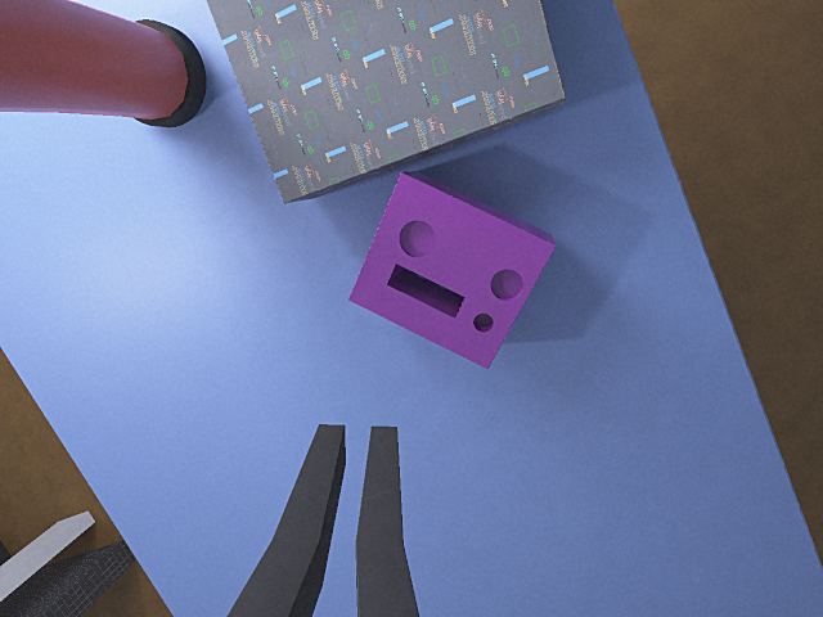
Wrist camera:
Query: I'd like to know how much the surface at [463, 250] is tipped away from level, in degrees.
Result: 0
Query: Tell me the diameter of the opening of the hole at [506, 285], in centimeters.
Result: 2.6
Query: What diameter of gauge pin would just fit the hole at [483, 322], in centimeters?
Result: 1.6
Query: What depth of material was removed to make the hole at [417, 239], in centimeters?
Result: 0.7
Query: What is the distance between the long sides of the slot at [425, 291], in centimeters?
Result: 2.0
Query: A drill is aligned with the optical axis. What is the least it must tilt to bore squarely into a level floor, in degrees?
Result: 20
